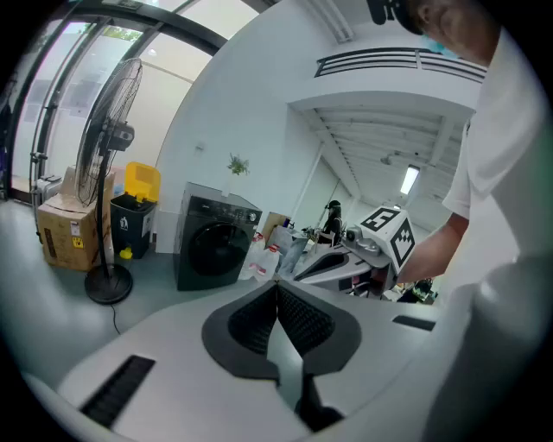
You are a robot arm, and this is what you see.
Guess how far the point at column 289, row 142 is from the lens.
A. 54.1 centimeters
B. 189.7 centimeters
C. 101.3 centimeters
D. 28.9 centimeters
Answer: B
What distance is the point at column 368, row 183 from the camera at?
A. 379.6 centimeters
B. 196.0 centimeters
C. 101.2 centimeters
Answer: A
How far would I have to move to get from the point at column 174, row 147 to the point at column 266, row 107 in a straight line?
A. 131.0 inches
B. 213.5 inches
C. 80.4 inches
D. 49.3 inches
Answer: D
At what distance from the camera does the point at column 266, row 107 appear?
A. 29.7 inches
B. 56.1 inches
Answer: B
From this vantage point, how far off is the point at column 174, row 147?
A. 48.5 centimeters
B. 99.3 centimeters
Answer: B
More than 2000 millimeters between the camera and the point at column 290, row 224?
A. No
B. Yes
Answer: B
